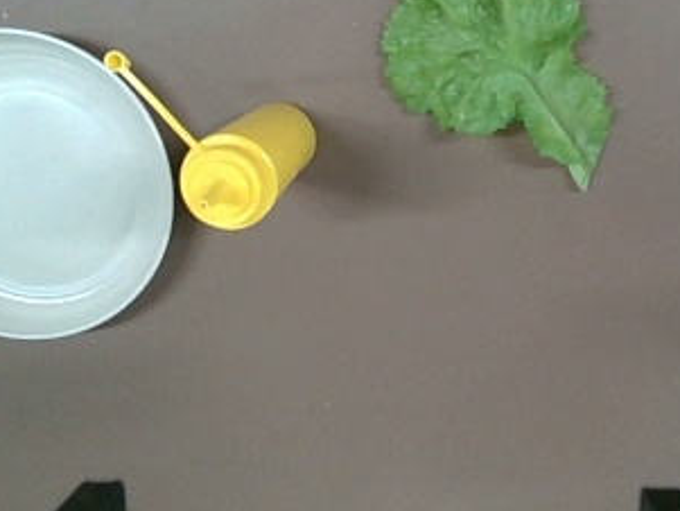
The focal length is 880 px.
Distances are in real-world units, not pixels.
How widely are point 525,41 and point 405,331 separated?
204 mm

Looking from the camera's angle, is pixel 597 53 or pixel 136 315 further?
pixel 136 315

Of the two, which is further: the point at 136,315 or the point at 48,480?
the point at 48,480

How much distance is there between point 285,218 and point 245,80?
0.092 meters

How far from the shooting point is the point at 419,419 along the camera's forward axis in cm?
60.0

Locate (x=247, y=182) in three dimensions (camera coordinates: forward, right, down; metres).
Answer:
(0.416, -0.042, -0.035)

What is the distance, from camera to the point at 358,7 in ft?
1.748

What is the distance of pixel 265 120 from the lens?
486 millimetres

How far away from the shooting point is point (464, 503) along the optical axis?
0.612 m

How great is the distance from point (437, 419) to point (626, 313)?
14.6 centimetres

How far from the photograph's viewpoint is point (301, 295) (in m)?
0.588

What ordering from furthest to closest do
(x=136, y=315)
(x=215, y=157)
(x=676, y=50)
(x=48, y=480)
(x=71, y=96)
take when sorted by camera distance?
(x=48, y=480) → (x=136, y=315) → (x=71, y=96) → (x=676, y=50) → (x=215, y=157)

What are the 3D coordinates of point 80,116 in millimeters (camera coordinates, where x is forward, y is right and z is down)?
(568, -162, -88)

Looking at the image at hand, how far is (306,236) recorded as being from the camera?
576mm

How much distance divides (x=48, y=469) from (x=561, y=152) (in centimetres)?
41.4

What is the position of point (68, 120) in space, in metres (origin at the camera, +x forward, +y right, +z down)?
(0.570, -0.169, -0.086)

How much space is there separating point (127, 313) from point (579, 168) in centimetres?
31.2

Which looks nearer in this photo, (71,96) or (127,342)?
(71,96)

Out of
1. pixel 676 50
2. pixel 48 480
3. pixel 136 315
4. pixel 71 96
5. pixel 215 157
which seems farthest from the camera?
pixel 48 480

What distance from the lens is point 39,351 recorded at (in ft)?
2.042

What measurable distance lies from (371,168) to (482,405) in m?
0.177

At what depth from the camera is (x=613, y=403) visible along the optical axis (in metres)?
0.579

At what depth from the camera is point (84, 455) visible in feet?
2.099
